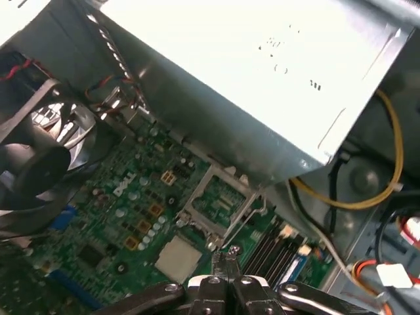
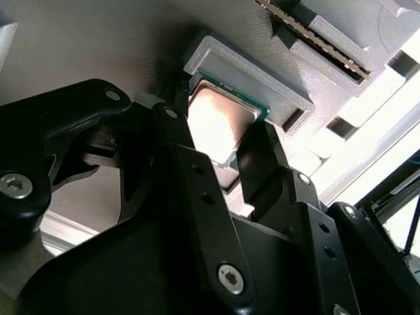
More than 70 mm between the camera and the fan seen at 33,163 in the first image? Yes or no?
yes
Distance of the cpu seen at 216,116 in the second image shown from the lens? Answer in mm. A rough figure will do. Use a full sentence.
The distance between the camera and the cpu seen at 216,116 in the second image shown comes out to 151 mm.
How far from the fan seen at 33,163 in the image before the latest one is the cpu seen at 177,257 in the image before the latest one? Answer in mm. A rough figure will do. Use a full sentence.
Taking depth into account, the cpu seen at 177,257 in the image before the latest one and the fan seen at 33,163 in the image before the latest one are 142 mm apart.
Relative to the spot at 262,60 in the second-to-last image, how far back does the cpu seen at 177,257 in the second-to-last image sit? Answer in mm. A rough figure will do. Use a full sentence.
The additional distance from the camera to the cpu seen at 177,257 in the second-to-last image, beyond the spot at 262,60 in the second-to-last image, is 111 mm.
